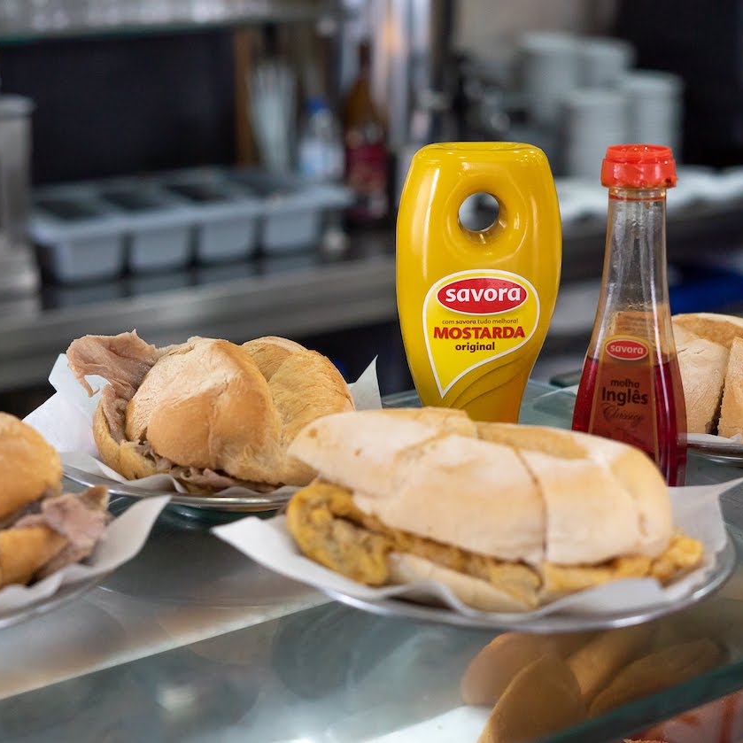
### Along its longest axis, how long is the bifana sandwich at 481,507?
17.9 cm.

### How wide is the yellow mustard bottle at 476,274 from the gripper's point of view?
8.9 cm.

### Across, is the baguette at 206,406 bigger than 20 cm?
No.

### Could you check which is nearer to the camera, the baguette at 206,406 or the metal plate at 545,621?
The metal plate.

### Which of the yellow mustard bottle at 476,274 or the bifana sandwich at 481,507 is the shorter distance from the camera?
The bifana sandwich.

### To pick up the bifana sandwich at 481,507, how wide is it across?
8.1 cm.

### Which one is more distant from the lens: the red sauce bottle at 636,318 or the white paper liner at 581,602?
The red sauce bottle.

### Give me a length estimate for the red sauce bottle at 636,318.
17.5 cm.

